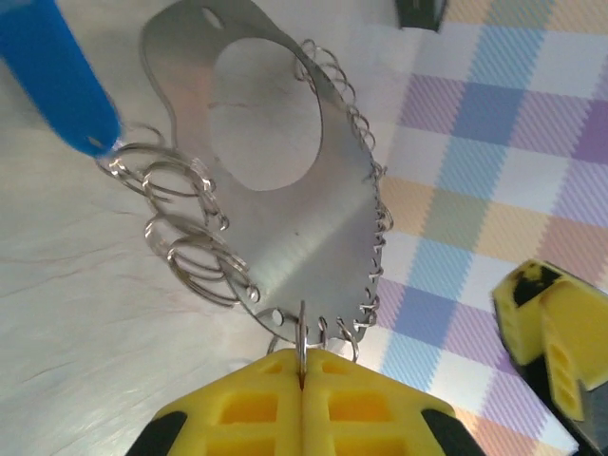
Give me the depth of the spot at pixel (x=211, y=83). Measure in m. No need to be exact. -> 0.16 m
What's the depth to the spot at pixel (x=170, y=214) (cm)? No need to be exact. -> 15 cm
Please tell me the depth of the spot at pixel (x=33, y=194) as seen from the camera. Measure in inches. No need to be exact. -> 4 in
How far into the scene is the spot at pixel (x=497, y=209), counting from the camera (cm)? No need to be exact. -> 59 cm
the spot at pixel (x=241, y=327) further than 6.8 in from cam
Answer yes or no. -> yes
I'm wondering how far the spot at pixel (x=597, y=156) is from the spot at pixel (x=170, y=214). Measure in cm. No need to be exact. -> 63 cm
